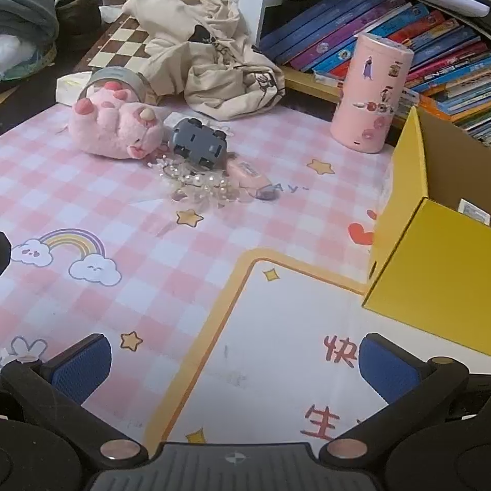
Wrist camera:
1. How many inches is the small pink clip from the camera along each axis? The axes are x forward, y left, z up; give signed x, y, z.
(15.9, -0.7, 3.0)
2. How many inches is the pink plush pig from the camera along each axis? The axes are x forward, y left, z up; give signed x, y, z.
(15.1, 4.8, 4.8)
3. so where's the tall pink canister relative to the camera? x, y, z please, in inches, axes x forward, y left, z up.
(18.3, -7.5, 8.0)
